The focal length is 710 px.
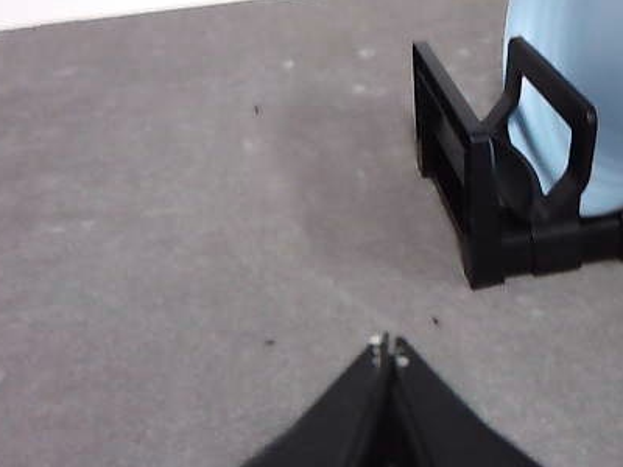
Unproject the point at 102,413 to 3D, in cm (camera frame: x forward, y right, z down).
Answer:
(28.8, -8.0, 7.0)

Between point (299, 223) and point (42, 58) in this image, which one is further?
point (42, 58)

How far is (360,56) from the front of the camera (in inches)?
21.99

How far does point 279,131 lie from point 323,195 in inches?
3.47

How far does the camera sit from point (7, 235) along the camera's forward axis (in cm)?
40.2

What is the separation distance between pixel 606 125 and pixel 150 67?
386 millimetres

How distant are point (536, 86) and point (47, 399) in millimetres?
259

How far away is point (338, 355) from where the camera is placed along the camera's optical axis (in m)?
0.294

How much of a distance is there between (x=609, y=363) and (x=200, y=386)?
16.3 cm

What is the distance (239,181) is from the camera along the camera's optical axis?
42.0 centimetres

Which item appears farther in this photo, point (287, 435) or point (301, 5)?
point (301, 5)

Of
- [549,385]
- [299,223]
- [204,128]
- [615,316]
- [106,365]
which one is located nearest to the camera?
[549,385]

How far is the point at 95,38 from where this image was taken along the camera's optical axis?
666mm

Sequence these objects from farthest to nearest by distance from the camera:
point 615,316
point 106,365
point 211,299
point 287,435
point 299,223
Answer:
point 299,223, point 211,299, point 106,365, point 615,316, point 287,435

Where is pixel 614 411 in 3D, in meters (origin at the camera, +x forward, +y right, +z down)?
(0.250, 0.110, 0.065)

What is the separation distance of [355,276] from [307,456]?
248 millimetres

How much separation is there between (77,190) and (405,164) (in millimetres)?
194

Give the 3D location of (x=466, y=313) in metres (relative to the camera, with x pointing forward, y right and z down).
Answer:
(0.304, 0.067, 0.035)

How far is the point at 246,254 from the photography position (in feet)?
1.182

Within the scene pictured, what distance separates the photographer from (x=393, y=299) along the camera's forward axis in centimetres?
31.8

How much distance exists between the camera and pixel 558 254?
31.2 cm

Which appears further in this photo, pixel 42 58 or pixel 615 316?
pixel 42 58

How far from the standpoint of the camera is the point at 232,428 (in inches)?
10.68
